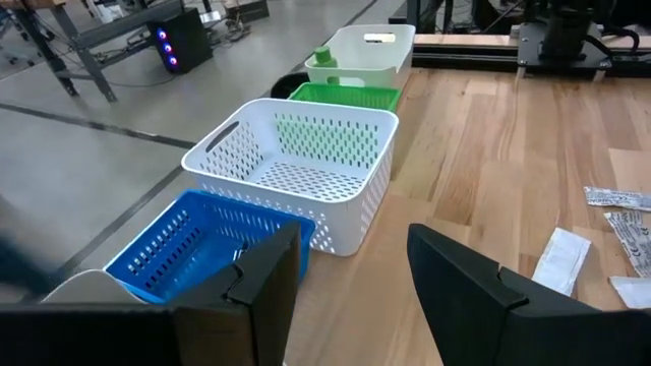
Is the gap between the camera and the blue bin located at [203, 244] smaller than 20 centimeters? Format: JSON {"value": false}
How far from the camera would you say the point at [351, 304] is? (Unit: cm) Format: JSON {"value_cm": 28.5}
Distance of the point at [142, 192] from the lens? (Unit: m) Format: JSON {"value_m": 1.876}
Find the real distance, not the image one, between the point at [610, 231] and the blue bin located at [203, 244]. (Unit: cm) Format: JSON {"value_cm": 40.1}
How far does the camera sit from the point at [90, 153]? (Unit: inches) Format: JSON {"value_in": 90.1}
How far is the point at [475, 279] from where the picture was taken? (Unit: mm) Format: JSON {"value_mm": 68}
